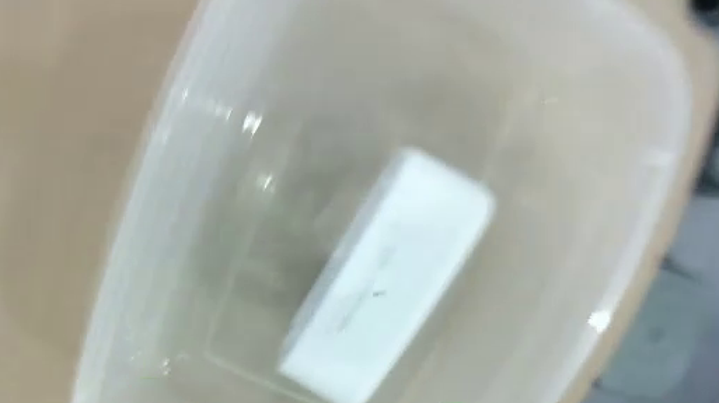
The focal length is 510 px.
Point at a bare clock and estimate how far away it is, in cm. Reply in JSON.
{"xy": [391, 276], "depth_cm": 23.7}
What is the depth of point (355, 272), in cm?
23.8
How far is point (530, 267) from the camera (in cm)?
27.4
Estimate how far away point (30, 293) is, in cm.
32.9
